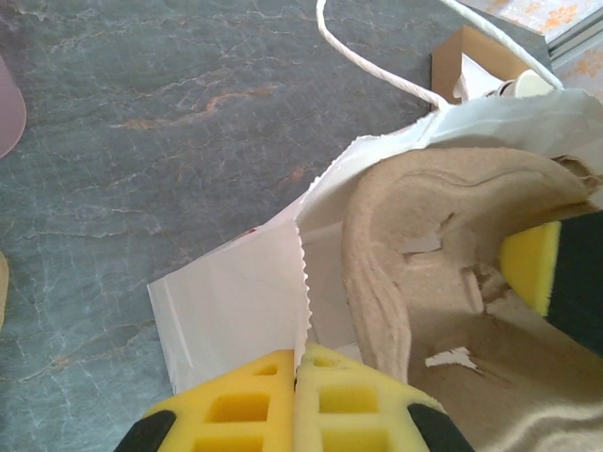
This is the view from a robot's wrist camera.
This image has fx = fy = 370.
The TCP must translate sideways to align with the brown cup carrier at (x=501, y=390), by 7.6 cm to the right.
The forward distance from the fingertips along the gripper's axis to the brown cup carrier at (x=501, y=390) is 3.0 cm.
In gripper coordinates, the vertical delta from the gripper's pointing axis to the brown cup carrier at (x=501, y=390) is 4.4 cm down.
